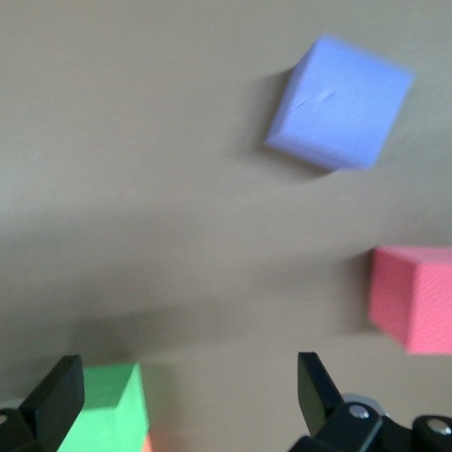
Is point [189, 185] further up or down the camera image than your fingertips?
Up
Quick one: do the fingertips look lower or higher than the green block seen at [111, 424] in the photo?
Higher
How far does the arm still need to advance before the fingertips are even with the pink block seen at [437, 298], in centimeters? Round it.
About 7 centimeters
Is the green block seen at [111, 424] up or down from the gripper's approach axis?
Down
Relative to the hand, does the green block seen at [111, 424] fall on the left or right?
Left
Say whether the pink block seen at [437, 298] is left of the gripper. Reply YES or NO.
NO
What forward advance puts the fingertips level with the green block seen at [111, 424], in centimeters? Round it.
About 6 centimeters
